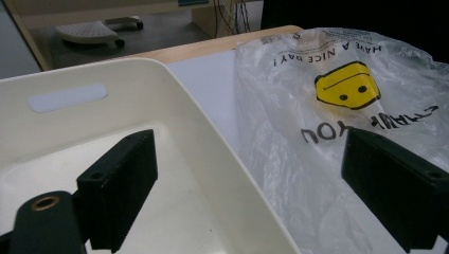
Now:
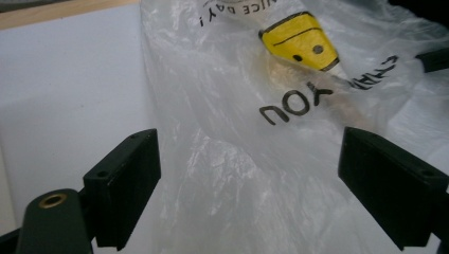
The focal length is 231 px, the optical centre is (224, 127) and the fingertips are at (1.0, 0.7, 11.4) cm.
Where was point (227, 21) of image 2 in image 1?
[294, 66]
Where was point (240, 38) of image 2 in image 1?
[301, 79]
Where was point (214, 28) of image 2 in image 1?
[283, 69]
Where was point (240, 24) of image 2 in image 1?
[304, 69]
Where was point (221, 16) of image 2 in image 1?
[291, 62]
